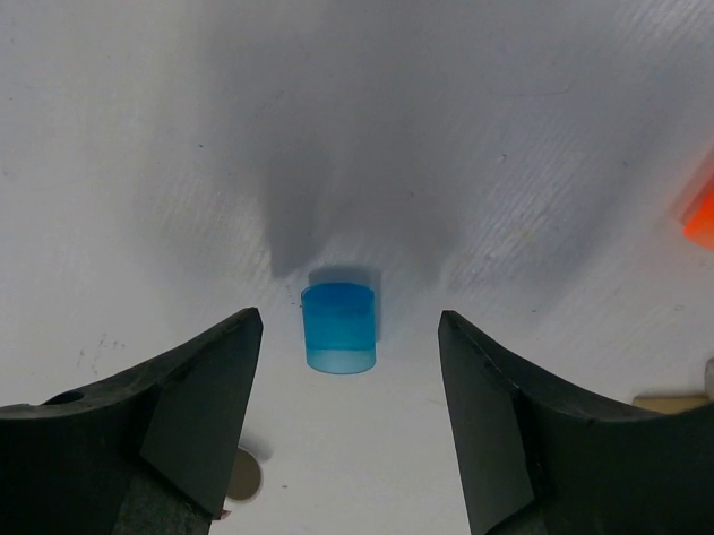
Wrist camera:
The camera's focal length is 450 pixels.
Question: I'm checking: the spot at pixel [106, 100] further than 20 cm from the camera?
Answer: No

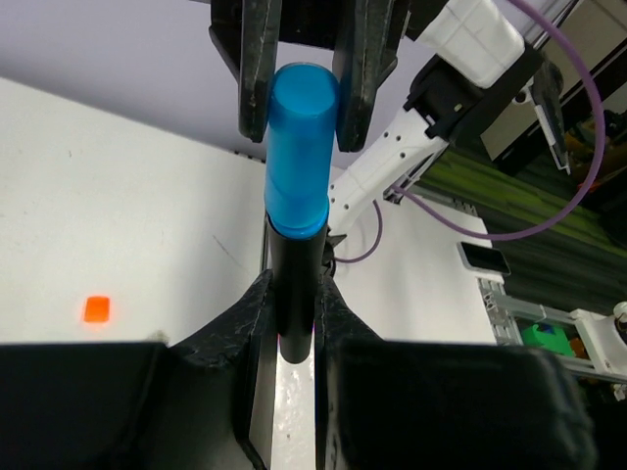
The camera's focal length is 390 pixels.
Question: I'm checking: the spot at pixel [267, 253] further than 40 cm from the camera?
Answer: Yes

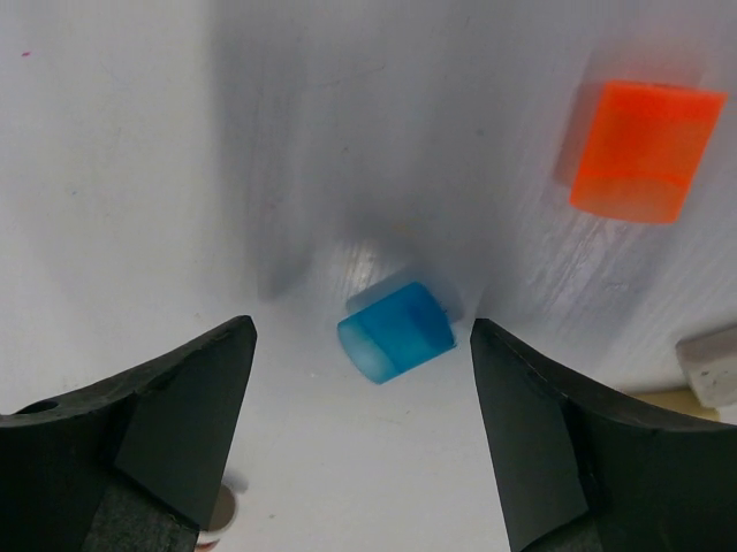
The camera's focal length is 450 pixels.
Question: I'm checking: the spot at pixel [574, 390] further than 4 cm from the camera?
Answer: Yes

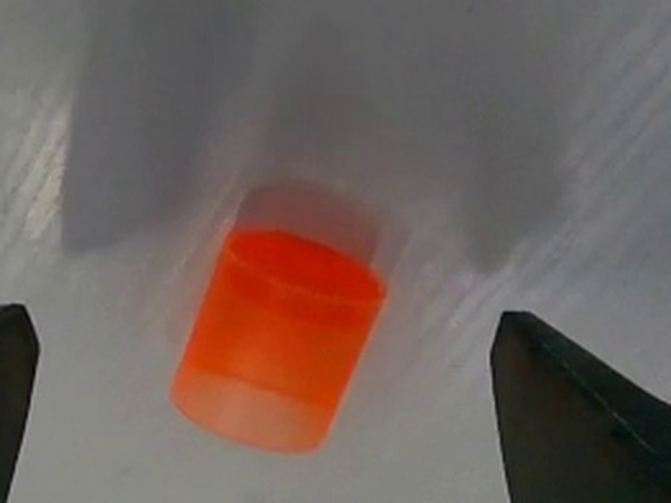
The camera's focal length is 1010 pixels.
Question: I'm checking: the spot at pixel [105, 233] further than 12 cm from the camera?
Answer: Yes

